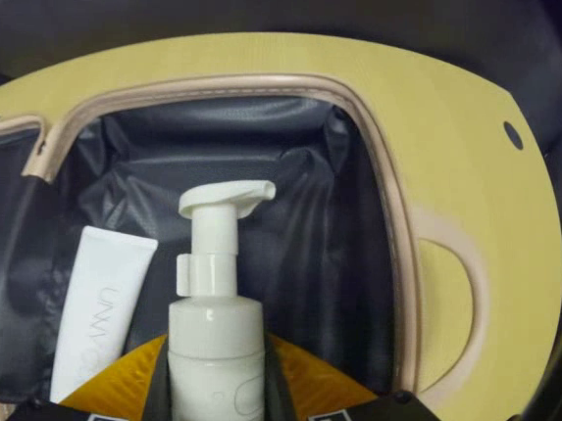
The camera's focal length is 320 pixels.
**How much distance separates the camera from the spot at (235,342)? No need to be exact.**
102 mm

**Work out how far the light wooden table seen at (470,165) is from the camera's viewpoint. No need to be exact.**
287 mm

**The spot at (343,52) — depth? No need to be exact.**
360 mm

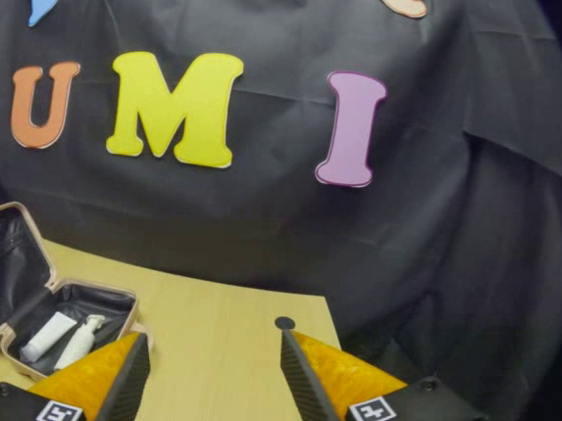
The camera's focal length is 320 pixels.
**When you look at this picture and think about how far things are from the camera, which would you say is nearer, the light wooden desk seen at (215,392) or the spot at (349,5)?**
the light wooden desk seen at (215,392)

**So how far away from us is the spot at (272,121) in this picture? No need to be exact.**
773 mm

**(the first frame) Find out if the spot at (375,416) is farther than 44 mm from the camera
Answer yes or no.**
yes

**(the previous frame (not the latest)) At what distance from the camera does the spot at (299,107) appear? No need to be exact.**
240 mm

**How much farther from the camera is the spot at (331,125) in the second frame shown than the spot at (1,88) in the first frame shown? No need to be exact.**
440 mm

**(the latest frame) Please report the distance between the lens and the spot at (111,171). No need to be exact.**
794 mm

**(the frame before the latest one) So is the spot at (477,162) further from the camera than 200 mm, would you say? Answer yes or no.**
yes

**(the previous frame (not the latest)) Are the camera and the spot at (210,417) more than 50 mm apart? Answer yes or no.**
yes

